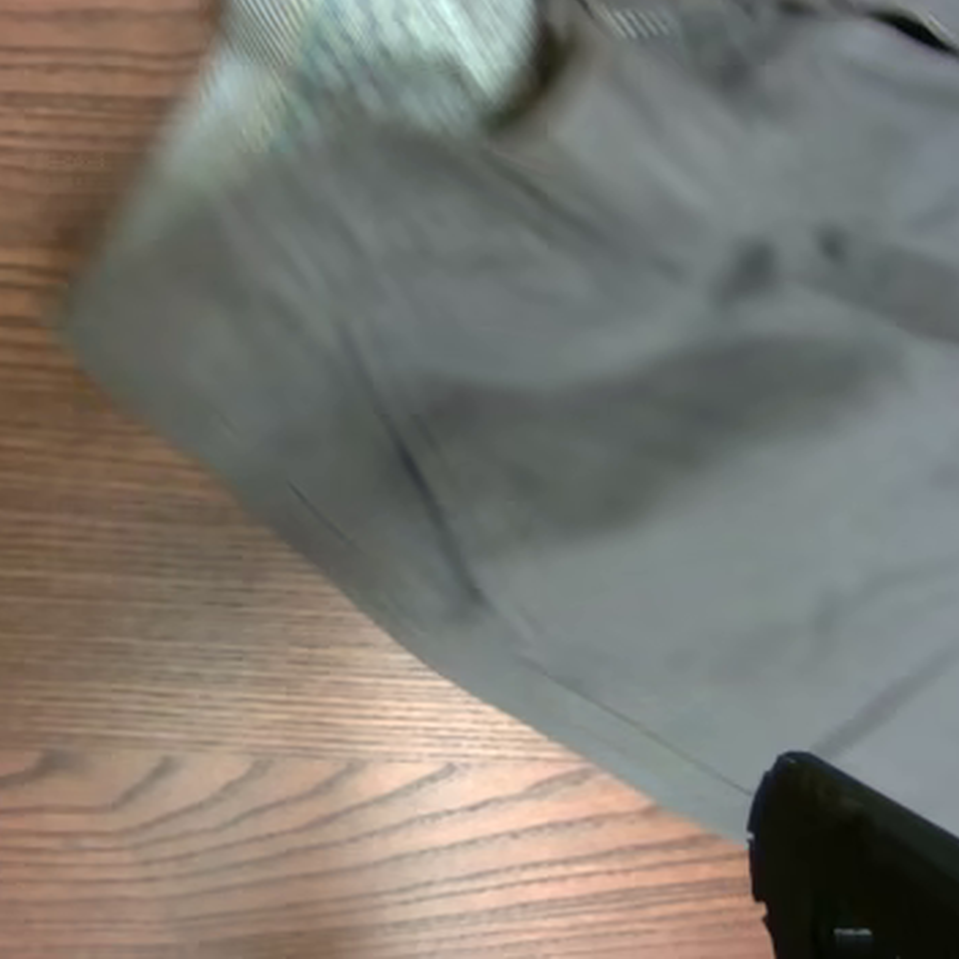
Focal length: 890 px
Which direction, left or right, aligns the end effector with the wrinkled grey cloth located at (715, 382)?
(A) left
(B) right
B
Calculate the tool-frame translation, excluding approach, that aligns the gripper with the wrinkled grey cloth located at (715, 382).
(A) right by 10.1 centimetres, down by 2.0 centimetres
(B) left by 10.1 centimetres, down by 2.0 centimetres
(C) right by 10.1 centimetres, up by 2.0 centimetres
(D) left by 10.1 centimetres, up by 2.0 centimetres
A
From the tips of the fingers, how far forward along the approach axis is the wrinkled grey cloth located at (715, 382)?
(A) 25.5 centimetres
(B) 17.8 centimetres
B
